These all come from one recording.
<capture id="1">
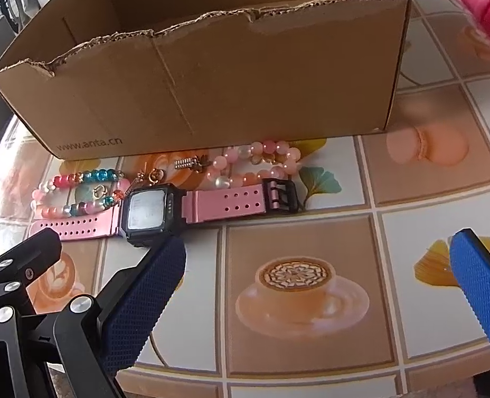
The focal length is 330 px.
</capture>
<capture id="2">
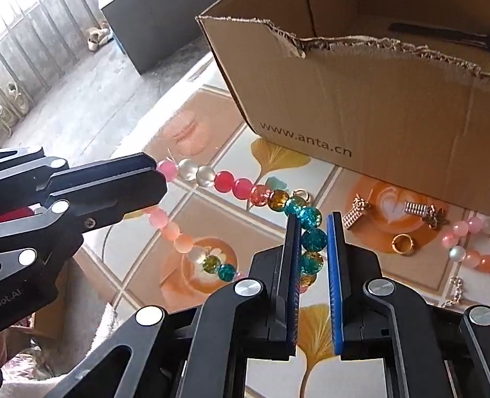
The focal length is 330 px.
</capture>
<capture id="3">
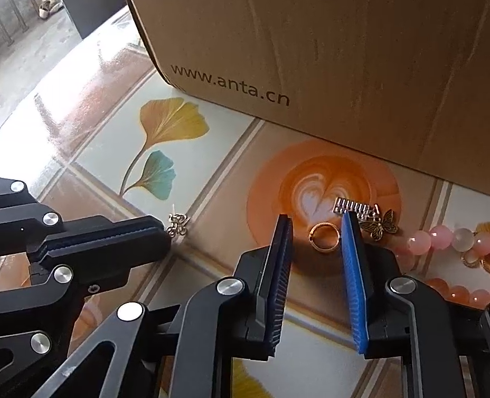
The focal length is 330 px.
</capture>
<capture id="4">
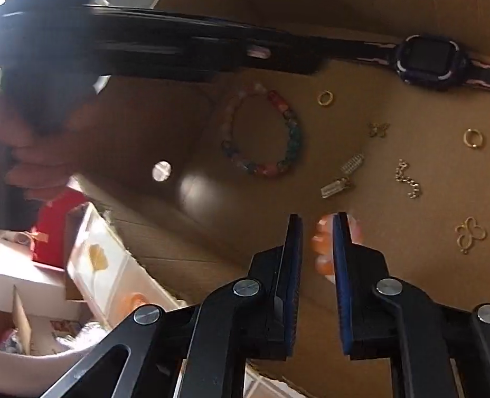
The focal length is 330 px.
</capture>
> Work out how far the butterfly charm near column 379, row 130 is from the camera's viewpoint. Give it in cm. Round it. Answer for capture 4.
Its depth is about 21 cm.
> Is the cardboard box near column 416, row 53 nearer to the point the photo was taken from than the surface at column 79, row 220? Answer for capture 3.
Yes
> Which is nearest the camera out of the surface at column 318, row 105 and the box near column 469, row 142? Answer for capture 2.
Should be the box near column 469, row 142.
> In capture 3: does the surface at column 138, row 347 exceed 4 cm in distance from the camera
Yes
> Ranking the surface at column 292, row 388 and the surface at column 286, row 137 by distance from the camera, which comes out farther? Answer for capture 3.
The surface at column 286, row 137 is further.
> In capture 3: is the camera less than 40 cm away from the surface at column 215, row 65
Yes
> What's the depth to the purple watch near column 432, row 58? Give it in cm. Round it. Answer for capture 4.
Somewhere near 18 cm.
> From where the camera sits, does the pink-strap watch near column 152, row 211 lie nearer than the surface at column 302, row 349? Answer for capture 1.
No
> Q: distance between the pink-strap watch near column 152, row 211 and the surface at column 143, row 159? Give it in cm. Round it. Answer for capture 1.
Estimated: 6 cm.
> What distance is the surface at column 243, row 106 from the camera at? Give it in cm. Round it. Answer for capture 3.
20 cm.
